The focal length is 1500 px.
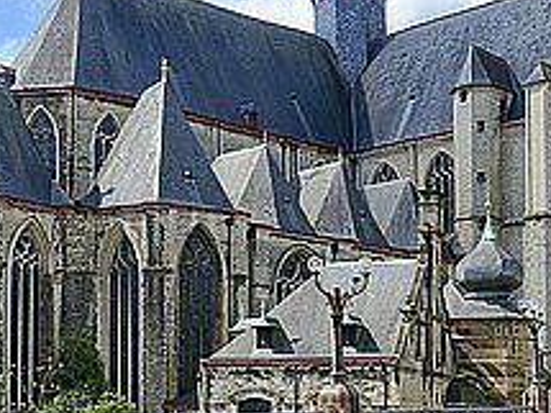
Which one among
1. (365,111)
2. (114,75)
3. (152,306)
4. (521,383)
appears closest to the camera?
(521,383)

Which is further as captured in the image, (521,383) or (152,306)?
(152,306)

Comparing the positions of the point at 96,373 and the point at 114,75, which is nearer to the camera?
the point at 96,373

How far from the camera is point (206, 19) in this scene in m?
56.8

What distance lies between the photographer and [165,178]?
141 feet

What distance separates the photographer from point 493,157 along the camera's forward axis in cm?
5501

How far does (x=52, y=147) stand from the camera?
155ft

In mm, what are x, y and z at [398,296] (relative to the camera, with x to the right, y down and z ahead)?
(2822, 2062, 34498)

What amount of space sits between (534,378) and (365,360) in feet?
13.7

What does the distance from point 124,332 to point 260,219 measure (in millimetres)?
6304

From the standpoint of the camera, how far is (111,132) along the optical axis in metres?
48.2

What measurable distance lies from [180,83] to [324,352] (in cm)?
1978

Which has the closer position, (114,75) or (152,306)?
(152,306)

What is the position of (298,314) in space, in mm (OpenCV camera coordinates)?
(556, 2606, 36254)

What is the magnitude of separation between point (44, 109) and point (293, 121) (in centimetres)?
1310

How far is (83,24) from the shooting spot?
49.5 metres

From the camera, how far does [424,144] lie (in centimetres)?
5784

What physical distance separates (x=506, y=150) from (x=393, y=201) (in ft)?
16.7

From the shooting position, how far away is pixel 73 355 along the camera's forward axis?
4105 cm

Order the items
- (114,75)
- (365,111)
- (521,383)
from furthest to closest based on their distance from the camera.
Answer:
(365,111) > (114,75) > (521,383)

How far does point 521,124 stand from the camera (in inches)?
2169

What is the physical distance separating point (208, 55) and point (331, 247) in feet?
35.1

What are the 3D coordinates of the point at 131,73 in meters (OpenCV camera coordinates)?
(-4.80, -4.46, 50.03)
